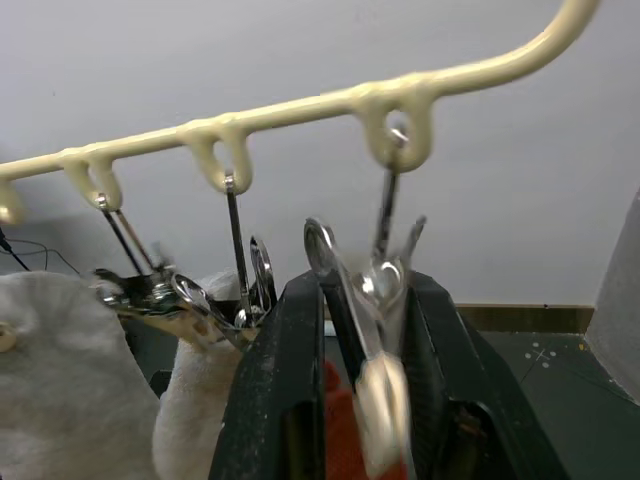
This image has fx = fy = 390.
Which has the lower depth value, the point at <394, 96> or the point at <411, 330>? the point at <411, 330>
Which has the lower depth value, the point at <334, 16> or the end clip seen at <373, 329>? the end clip seen at <373, 329>
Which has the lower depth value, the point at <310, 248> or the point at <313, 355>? the point at <313, 355>
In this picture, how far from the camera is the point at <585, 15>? 8.8 cm
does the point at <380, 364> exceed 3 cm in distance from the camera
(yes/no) yes
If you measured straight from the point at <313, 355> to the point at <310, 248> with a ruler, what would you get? 4.2 cm
